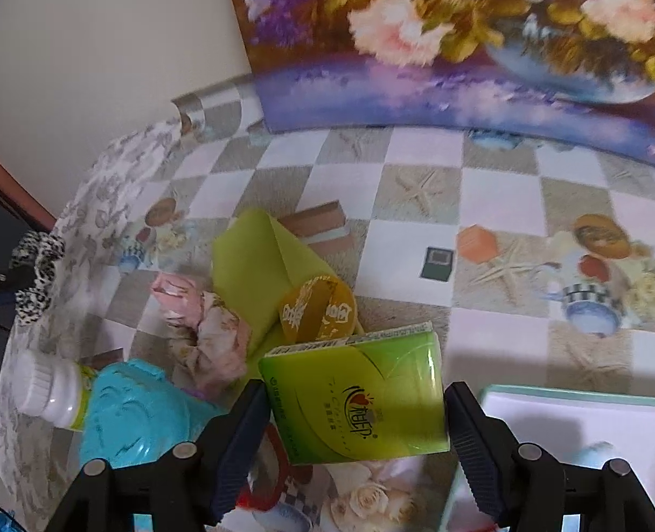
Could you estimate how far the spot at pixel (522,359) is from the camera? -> 16.7 centimetres
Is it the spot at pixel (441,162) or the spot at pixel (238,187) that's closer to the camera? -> The spot at pixel (441,162)
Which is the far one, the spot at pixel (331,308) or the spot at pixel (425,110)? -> The spot at pixel (425,110)
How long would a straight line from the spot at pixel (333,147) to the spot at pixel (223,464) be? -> 28.9 centimetres
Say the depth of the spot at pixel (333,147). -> 30.5 centimetres
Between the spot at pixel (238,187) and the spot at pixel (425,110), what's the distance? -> 19.4 centimetres
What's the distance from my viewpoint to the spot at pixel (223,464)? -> 6.8 centimetres
